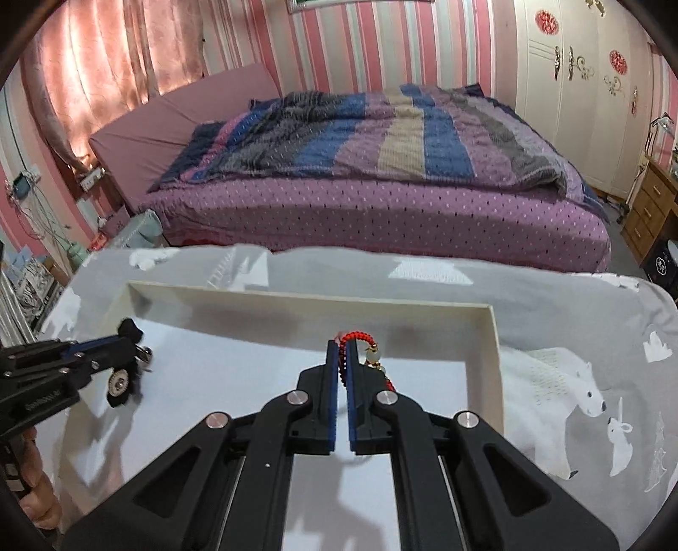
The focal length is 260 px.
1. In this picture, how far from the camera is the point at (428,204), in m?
0.745 m.
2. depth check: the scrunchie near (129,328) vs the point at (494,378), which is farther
The scrunchie near (129,328).
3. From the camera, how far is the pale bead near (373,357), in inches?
5.8 in.
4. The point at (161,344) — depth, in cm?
19.3 cm.
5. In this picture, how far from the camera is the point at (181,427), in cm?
14.5 cm.
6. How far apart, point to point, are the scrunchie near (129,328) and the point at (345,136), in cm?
110.2 cm.
